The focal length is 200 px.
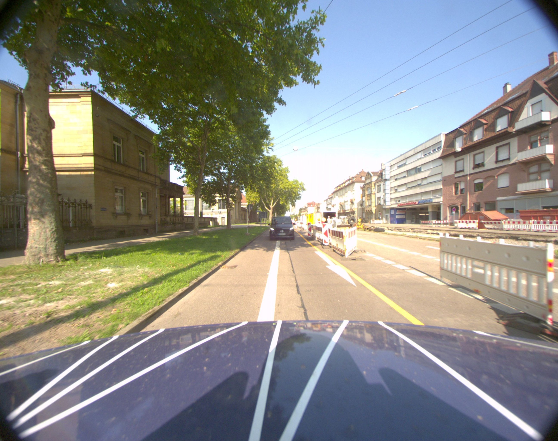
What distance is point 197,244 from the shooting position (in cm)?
1159

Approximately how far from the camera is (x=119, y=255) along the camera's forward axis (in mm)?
7788

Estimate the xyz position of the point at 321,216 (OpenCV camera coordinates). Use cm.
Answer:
(650, -92, 3099)

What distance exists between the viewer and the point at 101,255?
7969mm

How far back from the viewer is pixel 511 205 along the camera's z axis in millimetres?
23927

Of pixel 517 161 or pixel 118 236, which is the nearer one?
pixel 118 236

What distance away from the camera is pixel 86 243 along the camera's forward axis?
39.6ft

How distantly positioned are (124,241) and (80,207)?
306cm

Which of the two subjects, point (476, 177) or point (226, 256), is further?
point (476, 177)

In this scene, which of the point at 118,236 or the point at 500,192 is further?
the point at 500,192

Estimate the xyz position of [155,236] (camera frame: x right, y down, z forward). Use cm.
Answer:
(-1087, 118, 1713)

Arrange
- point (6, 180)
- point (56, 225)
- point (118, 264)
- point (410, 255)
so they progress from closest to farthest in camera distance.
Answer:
point (56, 225)
point (118, 264)
point (410, 255)
point (6, 180)

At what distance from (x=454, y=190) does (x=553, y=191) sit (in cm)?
1190

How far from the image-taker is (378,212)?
5686 cm

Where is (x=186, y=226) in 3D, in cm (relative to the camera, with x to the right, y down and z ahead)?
(-1215, 49, 2558)

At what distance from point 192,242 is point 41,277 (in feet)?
25.8

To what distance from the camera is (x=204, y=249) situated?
10151mm

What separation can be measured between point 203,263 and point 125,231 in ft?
39.7

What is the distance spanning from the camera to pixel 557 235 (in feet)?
46.5

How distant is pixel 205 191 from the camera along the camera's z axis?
25.0m

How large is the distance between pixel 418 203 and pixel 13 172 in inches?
2070

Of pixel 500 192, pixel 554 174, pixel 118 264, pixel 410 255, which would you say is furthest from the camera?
pixel 500 192

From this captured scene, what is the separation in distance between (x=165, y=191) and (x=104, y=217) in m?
8.00
